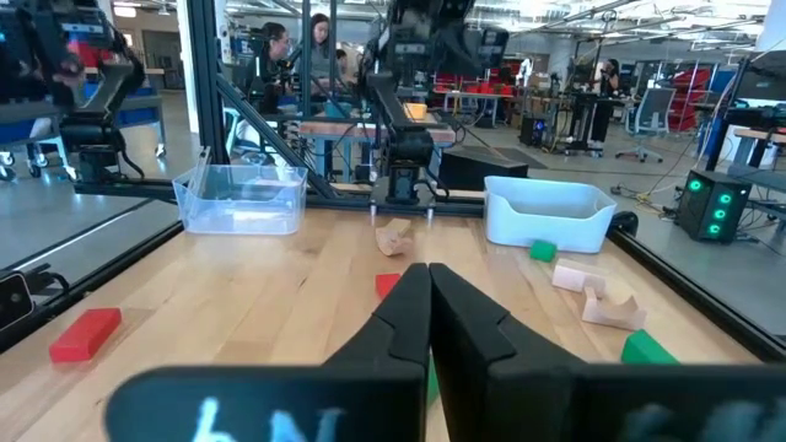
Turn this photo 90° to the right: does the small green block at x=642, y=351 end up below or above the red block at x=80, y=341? below
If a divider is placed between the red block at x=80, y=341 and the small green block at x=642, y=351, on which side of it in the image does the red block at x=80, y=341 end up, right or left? left
